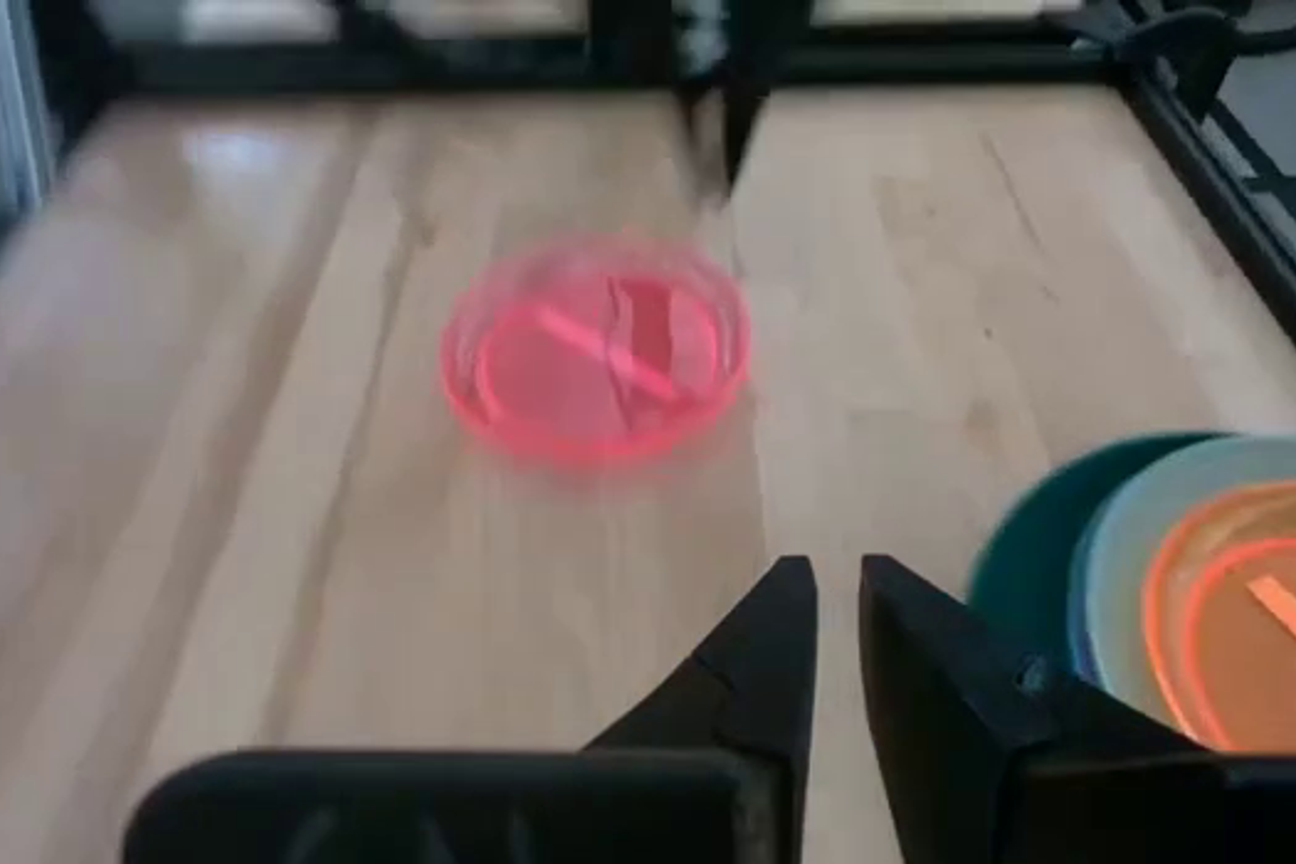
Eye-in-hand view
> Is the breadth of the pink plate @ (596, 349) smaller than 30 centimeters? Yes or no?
Yes.
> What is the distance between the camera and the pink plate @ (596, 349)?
Approx. 41.8 centimeters.
